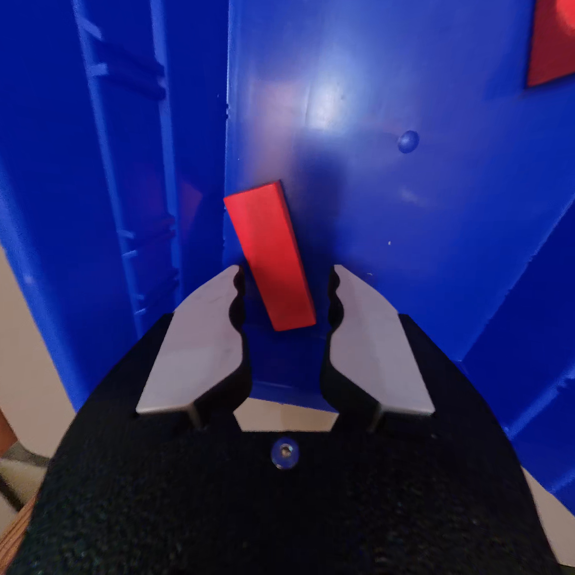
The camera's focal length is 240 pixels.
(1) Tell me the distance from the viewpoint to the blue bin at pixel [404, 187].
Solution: approx. 13.0 centimetres
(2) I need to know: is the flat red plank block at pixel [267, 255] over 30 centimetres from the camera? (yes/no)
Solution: no
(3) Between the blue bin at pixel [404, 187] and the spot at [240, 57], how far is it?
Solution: approx. 10.1 centimetres
